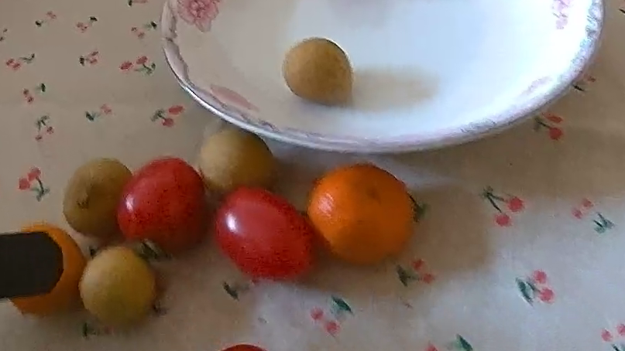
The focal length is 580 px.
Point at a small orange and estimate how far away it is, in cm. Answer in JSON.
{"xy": [359, 207], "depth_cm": 17.5}
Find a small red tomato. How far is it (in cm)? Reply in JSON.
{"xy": [265, 235], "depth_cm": 18.0}
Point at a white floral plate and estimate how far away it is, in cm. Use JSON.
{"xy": [480, 19], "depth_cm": 22.0}
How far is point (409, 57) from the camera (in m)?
0.221
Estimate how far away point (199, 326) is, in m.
0.197
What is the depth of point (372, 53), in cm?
22.7
